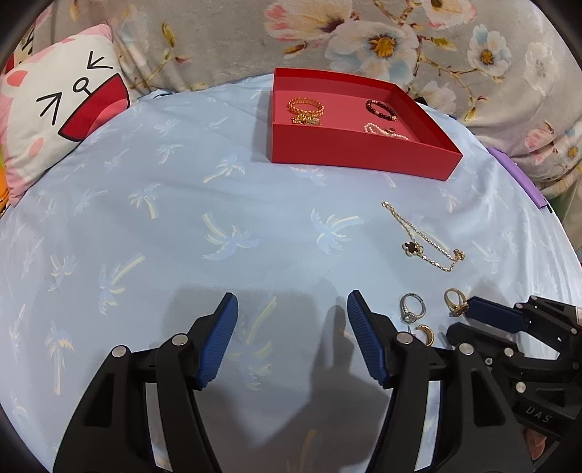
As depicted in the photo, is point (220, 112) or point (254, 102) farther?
point (254, 102)

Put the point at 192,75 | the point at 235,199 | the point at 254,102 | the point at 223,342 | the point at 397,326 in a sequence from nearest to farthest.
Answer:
the point at 223,342
the point at 397,326
the point at 235,199
the point at 254,102
the point at 192,75

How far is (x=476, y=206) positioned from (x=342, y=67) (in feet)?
1.361

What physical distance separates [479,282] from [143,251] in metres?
0.285

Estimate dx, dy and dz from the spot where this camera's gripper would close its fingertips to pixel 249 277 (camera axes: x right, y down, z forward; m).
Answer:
(-0.026, -0.008, 0.008)

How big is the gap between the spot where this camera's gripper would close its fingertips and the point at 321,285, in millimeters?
22

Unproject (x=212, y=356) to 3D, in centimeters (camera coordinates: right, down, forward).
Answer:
(-3.1, 4.7, 7.4)

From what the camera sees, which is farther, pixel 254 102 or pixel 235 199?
pixel 254 102

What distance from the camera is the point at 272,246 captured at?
6.18 inches

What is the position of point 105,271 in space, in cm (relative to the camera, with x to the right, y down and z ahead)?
(-14.1, 2.7, 12.4)

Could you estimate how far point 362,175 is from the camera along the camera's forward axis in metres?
0.228

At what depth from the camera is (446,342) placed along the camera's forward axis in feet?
0.372

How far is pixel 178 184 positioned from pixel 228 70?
0.392 metres

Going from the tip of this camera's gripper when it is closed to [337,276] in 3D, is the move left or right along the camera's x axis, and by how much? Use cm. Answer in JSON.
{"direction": "right", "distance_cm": 3.1}

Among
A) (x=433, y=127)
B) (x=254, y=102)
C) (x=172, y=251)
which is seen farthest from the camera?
(x=254, y=102)

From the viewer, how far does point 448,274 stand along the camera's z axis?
15.2 cm

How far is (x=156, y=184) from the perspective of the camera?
0.192m

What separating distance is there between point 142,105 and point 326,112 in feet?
1.158

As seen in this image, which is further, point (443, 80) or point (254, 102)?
point (443, 80)

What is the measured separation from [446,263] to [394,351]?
0.442 ft

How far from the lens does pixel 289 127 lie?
19.3 cm

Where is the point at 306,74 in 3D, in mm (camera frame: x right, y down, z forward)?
(28, -296, 332)

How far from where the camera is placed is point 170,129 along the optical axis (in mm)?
270

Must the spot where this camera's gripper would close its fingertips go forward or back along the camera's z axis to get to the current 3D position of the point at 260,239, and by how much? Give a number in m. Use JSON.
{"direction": "forward", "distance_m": 0.029}

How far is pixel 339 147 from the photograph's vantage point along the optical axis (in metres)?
0.213

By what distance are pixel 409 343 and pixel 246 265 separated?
108 mm

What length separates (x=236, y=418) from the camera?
0.273ft
